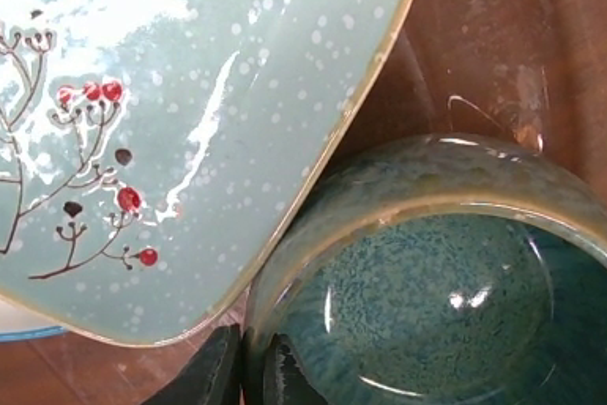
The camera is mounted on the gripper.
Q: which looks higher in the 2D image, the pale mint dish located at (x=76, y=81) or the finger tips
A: The pale mint dish located at (x=76, y=81).
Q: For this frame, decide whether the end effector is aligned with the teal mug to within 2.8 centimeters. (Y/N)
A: N.
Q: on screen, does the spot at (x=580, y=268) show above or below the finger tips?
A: Above.
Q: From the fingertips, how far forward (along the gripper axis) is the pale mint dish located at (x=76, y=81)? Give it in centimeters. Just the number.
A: 5.0
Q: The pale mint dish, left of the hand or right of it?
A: left
